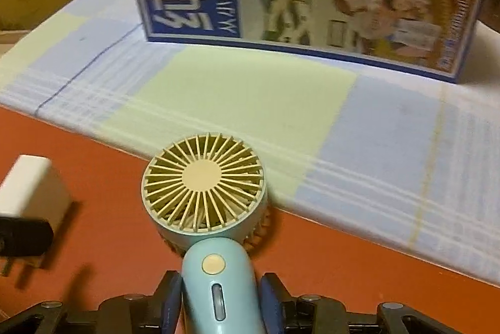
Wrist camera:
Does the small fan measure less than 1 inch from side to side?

No

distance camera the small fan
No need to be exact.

6 inches

